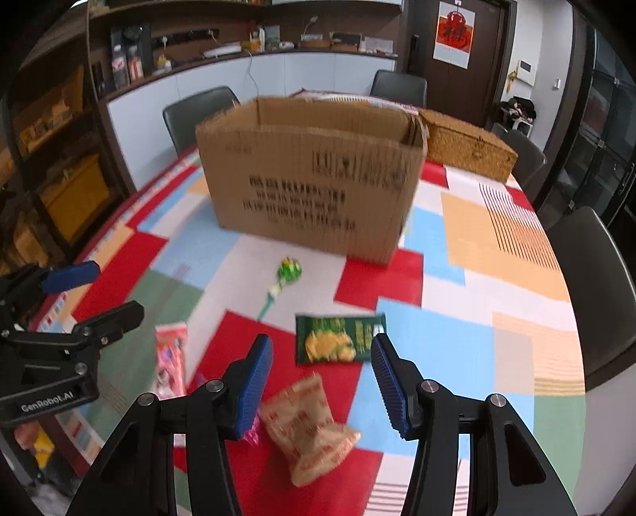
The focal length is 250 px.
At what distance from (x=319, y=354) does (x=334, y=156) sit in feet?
0.564

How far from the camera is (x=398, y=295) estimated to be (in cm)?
26.0

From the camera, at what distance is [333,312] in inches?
9.68

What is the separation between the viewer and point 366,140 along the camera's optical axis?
0.170 m

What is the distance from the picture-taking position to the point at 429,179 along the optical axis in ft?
1.391

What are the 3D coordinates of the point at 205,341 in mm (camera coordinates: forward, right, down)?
(221, -117, 69)

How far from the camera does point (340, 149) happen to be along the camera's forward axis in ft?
0.597

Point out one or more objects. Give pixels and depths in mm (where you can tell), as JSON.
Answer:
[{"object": "pink wrapper", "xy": [252, 434]}, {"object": "woven wicker lidded basket", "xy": [468, 148], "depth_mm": 429}, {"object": "tan crinkled snack bag", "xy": [310, 425], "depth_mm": 150}, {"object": "stick", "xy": [284, 282], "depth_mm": 256}, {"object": "dark green chip packet", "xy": [338, 337], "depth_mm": 218}]

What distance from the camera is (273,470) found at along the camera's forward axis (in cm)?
15.0

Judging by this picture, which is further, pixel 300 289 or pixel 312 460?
pixel 300 289

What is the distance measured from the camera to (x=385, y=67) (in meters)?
1.297

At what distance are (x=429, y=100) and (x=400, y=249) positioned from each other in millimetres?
2321

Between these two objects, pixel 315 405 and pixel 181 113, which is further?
pixel 181 113

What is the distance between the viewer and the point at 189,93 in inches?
32.67

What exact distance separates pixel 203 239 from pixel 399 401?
315mm

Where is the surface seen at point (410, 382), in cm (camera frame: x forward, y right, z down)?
(7.9, 3.2, 4.0)

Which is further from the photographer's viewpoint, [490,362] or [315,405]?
[490,362]

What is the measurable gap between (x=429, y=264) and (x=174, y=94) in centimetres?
125.0
